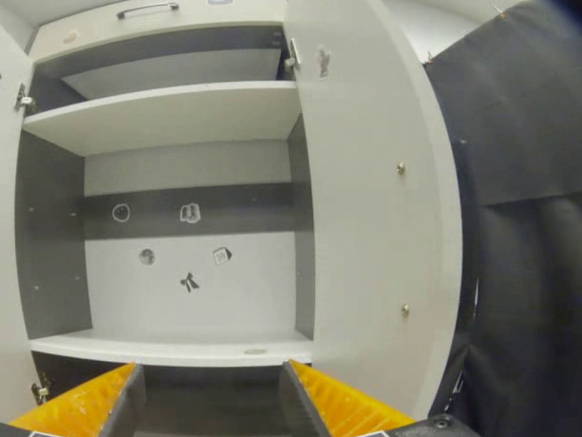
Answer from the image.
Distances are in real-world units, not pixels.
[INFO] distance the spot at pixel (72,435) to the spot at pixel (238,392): 0.635 metres
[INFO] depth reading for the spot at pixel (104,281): 0.627 metres
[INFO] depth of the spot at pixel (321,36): 0.282 metres
